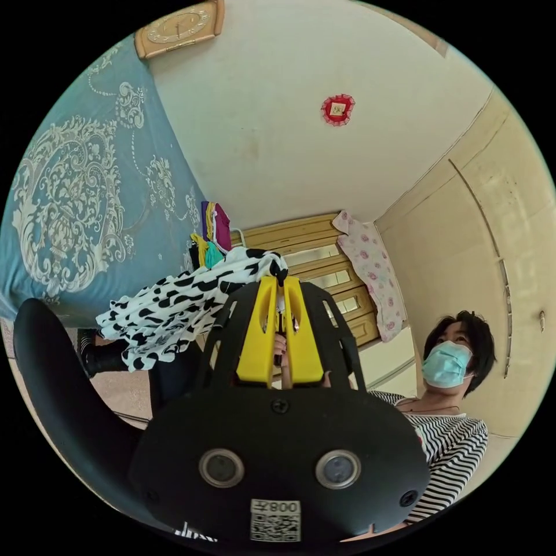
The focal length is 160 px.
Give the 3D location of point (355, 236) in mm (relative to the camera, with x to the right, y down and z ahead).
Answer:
(1163, -720, 2298)

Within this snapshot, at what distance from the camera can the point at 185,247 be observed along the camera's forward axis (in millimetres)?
821

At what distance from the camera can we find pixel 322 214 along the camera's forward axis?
2.40 m

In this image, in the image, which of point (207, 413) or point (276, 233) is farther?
point (276, 233)

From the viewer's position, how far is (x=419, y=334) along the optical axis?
208.0cm

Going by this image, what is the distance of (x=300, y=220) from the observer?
92.94 inches

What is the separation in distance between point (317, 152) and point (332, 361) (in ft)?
5.69

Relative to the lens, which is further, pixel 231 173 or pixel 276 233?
pixel 276 233

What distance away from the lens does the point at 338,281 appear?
224.1cm

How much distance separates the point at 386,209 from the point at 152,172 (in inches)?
137.58

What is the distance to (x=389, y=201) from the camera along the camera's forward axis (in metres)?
2.29

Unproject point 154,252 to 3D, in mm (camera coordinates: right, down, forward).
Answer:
(-490, -119, 517)

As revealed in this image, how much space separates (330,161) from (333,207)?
0.96 meters

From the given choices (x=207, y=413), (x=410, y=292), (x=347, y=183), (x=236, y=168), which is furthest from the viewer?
(x=410, y=292)

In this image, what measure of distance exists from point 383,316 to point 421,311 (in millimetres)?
882

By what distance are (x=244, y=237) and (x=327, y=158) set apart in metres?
1.43

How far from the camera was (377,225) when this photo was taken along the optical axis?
2914 mm

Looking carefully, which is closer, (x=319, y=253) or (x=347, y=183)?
(x=347, y=183)

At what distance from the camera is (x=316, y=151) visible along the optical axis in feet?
3.93

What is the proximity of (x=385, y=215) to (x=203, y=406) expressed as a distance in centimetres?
362.4

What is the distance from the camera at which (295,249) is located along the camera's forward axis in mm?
2260

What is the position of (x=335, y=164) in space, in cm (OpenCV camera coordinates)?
(58.9, -126.1, 139.3)

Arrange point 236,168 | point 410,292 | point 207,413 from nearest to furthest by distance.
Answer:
point 207,413 < point 236,168 < point 410,292
